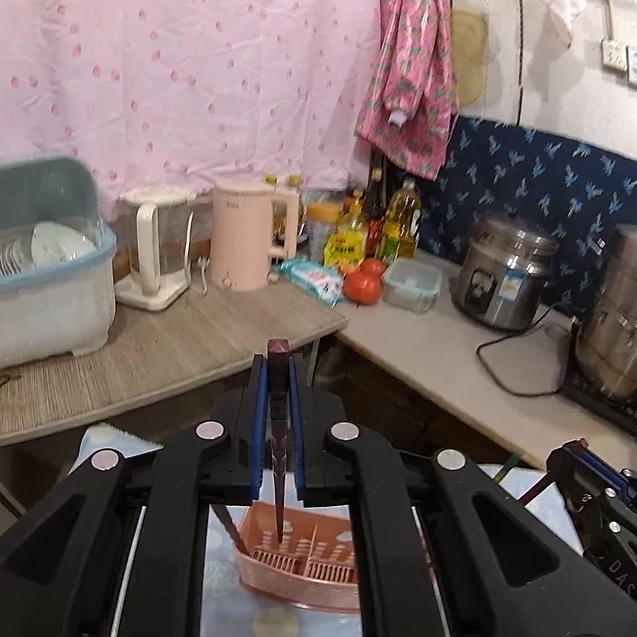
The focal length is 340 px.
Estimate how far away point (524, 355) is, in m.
0.64
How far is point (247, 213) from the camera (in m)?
0.71
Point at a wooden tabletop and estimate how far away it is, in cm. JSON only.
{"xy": [144, 358], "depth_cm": 52.9}
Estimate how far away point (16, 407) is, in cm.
37.3
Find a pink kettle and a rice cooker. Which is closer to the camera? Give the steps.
Pink kettle: at (250, 241), depth ≈ 73.6 cm
Rice cooker: at (506, 275), depth ≈ 66.0 cm
Comparison: 66.0 < 73.6
Answer: rice cooker
